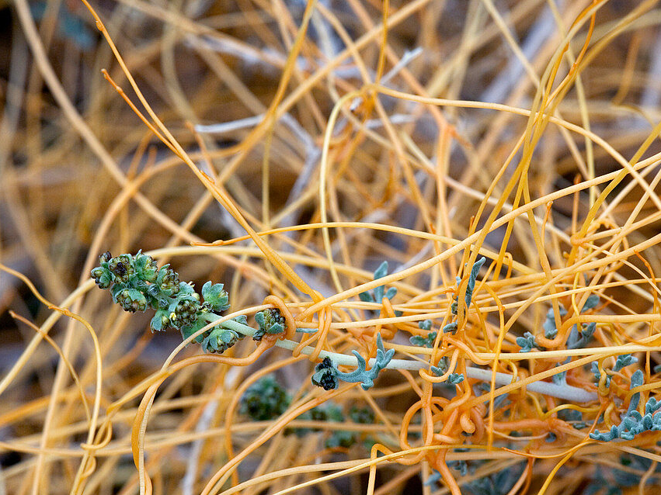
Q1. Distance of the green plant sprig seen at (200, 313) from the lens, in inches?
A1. 5.1

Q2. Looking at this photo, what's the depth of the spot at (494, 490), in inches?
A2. 6.6

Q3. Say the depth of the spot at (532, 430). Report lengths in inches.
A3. 6.0

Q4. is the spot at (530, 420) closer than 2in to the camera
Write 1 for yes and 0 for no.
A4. 0

